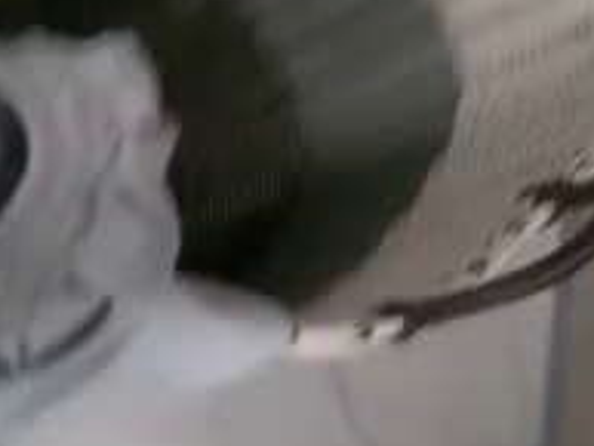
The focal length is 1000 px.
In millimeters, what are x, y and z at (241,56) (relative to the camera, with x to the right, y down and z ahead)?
(-49, -137, 827)

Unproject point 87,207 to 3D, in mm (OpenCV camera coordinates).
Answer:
(-66, -5, 302)

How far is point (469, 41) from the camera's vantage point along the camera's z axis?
0.730 m

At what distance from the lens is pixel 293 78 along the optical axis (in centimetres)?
82.3

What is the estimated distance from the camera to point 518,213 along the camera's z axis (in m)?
0.526

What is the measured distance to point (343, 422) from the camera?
100.7cm

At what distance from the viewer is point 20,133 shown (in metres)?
0.283

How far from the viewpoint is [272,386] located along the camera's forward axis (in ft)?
3.142

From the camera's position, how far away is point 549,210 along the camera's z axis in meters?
0.509

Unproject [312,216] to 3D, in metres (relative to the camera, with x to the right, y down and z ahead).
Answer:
(0.008, -0.004, 0.762)

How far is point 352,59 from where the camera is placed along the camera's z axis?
30.92 inches

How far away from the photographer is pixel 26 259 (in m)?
0.304
